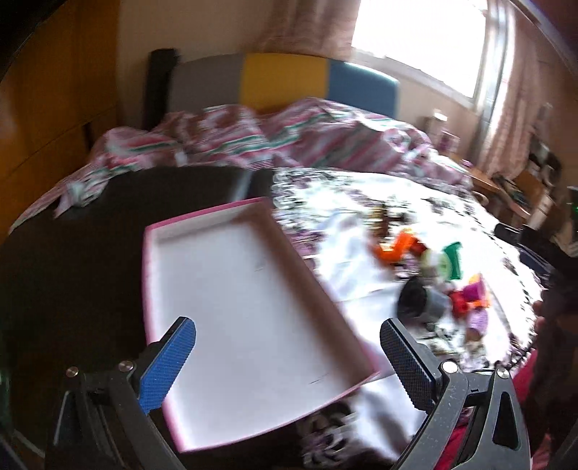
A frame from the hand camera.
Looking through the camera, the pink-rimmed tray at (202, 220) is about thirteen inches away.
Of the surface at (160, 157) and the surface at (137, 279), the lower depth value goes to the surface at (137, 279).
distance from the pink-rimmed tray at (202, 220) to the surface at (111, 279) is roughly seven inches
